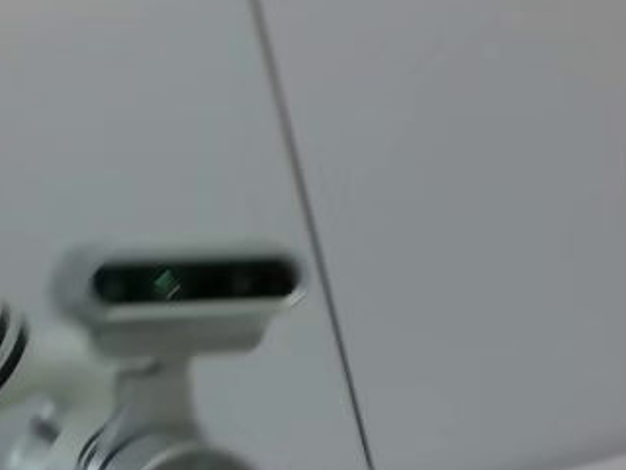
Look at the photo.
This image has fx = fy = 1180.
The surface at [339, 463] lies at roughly 0.855 metres from the camera.
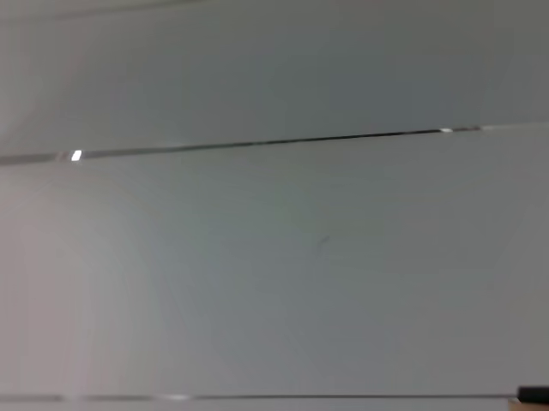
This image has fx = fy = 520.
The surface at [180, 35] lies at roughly 0.538 metres from the camera.
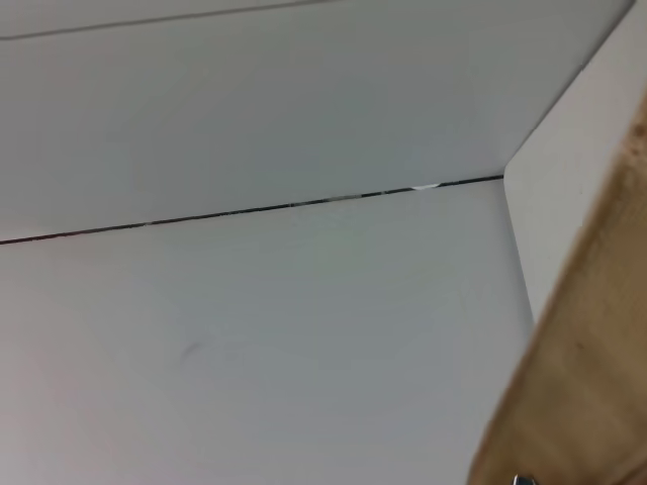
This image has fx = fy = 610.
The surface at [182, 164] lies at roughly 0.636 metres from the camera.
